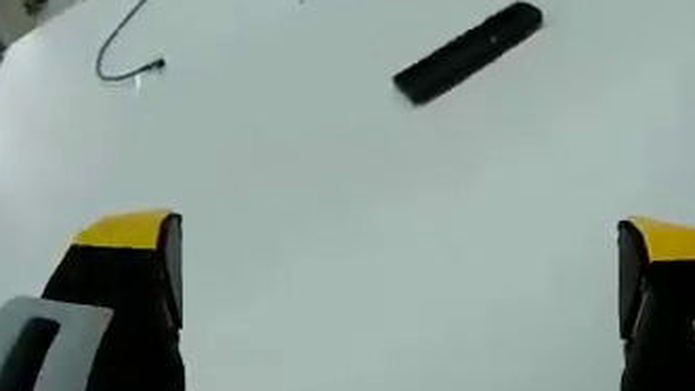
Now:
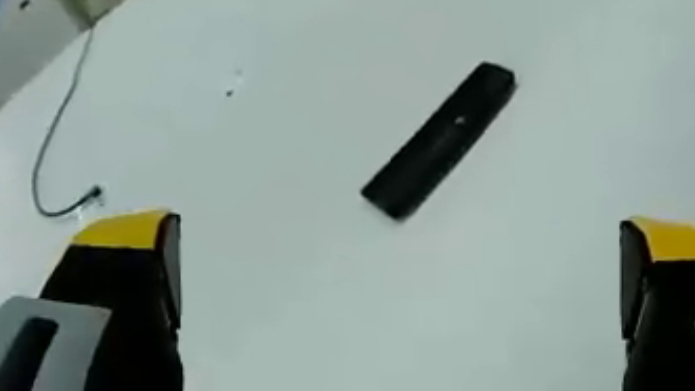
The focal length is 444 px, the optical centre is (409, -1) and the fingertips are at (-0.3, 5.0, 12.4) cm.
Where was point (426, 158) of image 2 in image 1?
[454, 63]
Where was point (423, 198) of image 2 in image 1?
[444, 91]
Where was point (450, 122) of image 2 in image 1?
[482, 39]
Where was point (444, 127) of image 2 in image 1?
[474, 41]
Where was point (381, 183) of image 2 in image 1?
[410, 75]
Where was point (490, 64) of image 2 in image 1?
[524, 3]
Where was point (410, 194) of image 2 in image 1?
[433, 86]
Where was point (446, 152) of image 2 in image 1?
[471, 60]
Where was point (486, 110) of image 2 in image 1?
[514, 36]
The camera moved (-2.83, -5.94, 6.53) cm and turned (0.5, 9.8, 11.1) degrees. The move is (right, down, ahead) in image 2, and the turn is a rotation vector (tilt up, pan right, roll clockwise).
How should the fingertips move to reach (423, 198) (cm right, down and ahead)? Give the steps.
In image 1: (444, 91)
Lens distortion: too large to triangulate
Depth ≈ 29.1 cm
Right of the camera ≈ 1.0 cm
Down from the camera ≈ 14.0 cm
From the fingertips = (right, down, depth) - fingertips = (1.0, 14.0, 29.1) - (-0.3, 5.0, 12.4) = (1.3, 9.0, 16.7) cm
Between the fingers? no
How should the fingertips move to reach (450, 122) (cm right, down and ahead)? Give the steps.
In image 1: (482, 39)
Lens distortion: small
With the camera's turn undone = (482, 39) rotated by (-0.5, -9.8, -11.1) degrees = (412, 35)
Disparity in y = 35 - 122 = -87 px
Pixels from centre = 35 - (-1) = 36 px
Depth = (focal length * move down - pixels from centre * move ahead) / disparity = (444 * (-5.94) - 36 * 6.53) / (-87) = (-2637.36 - 235.08) / (-87) = -2872.44 / (-87) = 33.0 cm
Right of the camera ≈ 3.1 cm
Down from the camera ≈ 9.4 cm
From the fingertips = (right, down, depth) - fingertips = (3.1, 9.4, 33.0) - (-0.3, 5.0, 12.4) = (3.4, 4.4, 20.6) cm
Between the fingers? no
